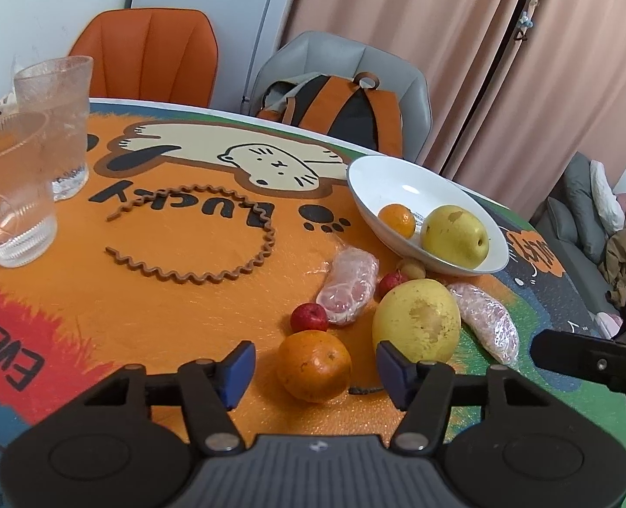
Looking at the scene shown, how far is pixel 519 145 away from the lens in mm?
1482

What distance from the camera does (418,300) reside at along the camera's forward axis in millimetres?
189

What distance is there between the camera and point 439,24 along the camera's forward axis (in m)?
1.139

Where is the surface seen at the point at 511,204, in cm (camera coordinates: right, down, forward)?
(126.5, -32.9, 177.4)

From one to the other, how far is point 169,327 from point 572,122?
2183mm

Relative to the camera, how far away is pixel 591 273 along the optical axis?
137.5 cm

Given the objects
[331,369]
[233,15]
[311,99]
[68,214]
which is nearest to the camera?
[331,369]

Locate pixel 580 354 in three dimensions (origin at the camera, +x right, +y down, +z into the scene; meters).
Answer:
(0.120, 0.044, 0.103)

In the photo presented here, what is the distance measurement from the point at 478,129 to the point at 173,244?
1670mm

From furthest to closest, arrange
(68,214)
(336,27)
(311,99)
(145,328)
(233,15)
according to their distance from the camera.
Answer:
(336,27)
(233,15)
(311,99)
(68,214)
(145,328)

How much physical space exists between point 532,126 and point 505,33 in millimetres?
567

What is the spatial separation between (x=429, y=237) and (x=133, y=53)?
0.987 m

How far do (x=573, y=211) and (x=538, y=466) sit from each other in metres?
2.282

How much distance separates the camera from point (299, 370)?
0.158 meters

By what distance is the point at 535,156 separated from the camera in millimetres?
1523

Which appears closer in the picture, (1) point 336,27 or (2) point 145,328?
(2) point 145,328

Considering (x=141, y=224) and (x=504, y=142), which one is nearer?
(x=141, y=224)

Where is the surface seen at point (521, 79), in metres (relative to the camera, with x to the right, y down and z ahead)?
(1.060, -0.916, 1.217)

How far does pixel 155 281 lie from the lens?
8.31 inches

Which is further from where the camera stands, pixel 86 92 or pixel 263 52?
pixel 263 52

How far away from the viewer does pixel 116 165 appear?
0.980ft

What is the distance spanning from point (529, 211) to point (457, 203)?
6.260 feet

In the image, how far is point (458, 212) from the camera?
279mm
